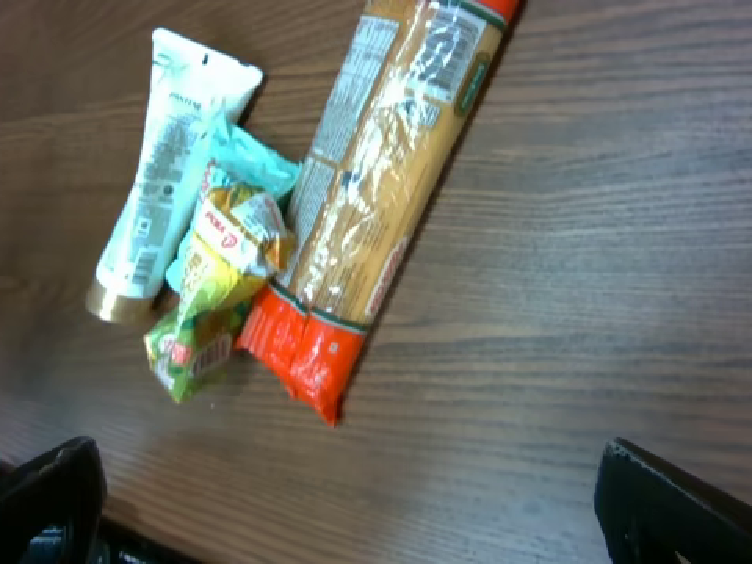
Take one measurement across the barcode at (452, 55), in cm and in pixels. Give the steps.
Physical span ~ 2.5 cm
Edges: (425, 44), (470, 62)
Apparent span = sqrt((470 - 425)**2 + (62 - 44)**2) = 48 px
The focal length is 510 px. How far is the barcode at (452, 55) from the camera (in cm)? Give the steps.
Depth = focal length * physical span / apparent span = 510 * 2.5 / 48 = 26.6 cm
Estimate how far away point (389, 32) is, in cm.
26.9
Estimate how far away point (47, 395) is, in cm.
49.1
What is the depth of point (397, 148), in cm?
27.3
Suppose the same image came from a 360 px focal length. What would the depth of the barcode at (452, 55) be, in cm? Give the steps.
Depth = focal length * physical span / apparent span = 360 * 2.5 / 48 = 18.8 cm
